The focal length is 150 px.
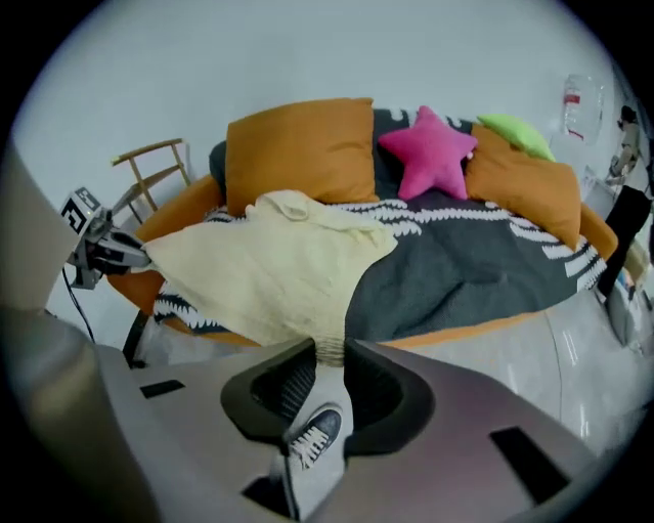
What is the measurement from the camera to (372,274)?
0.269 meters

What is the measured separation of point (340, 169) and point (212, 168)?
0.644 meters

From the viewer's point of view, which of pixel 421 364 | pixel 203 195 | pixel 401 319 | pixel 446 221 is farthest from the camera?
pixel 203 195

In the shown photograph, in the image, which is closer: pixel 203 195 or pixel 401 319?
pixel 401 319

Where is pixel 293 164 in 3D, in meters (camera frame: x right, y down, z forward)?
(-0.098, -0.282, 0.400)

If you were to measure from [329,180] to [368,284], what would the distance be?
12.20 inches

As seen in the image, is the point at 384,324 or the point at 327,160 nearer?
the point at 384,324

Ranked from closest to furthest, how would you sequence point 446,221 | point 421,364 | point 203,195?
point 421,364
point 446,221
point 203,195

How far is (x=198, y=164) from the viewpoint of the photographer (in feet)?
2.027

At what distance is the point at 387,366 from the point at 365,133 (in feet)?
1.793

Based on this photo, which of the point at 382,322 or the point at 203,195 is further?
the point at 203,195

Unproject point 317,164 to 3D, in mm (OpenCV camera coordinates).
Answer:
(-26, -273, 392)

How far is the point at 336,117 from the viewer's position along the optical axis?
0.359 metres

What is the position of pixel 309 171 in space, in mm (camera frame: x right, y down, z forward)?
(-49, -255, 401)

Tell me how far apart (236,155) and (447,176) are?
2.339 feet

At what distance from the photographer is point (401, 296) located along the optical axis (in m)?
0.238

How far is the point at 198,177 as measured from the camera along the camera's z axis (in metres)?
0.674

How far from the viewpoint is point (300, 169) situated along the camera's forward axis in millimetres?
403

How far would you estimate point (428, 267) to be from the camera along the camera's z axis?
25.8cm

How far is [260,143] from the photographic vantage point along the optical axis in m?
0.400

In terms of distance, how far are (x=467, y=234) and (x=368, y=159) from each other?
0.340m

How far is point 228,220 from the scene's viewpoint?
19.97 inches

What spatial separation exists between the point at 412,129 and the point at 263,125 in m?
0.498
